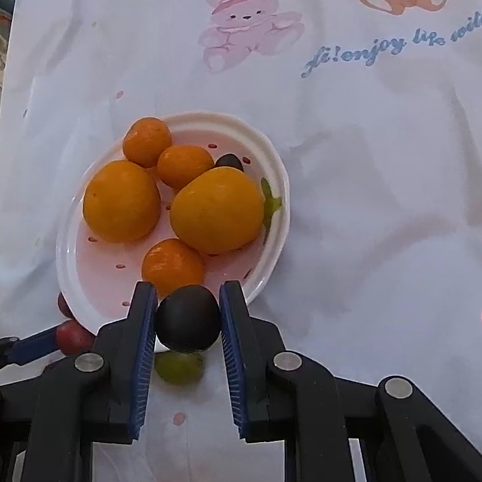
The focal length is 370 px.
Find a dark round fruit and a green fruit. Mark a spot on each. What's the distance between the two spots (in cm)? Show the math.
Dark round fruit: at (187, 315), depth ≈ 10.6 cm
Green fruit: at (177, 369), depth ≈ 21.6 cm
Gap in the image plane ≈ 7.3 cm
Depth gap = 21.6 − 10.6 = 11.0 cm
Total distance = √(gap in the image plane² + depth gap²) = √(7.3² + 11.0²) = 13.2 cm
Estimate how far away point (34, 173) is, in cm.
38.3
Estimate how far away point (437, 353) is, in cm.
15.0
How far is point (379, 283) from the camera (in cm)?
19.1
